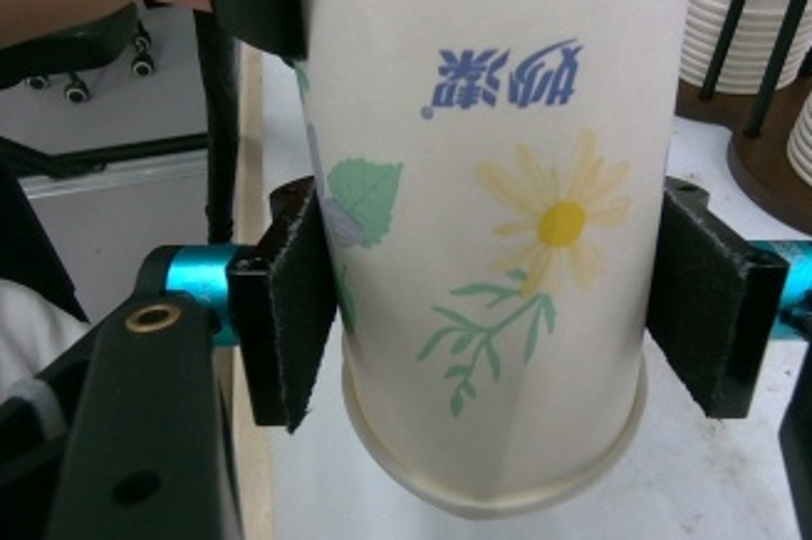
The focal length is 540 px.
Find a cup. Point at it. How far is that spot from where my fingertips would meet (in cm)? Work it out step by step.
Where the fingertips would meet: pixel (482, 273), depth ~ 11.2 cm
Cup: pixel (488, 68), depth ~ 6.4 cm
Forward = object depth - fingertip depth = 6.4 - 11.2 = -4.8 cm
Right of the fingertips ~ -0.3 cm
Down from the fingertips ~ -2.7 cm
Distance = sqrt(forward**2 + right**2 + down**2) = sqrt((-4.8)**2 + (-0.3)**2 + (-2.7)**2) = 5.5 cm
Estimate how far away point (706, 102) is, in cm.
29.3
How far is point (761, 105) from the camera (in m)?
0.255
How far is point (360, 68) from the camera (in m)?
0.067
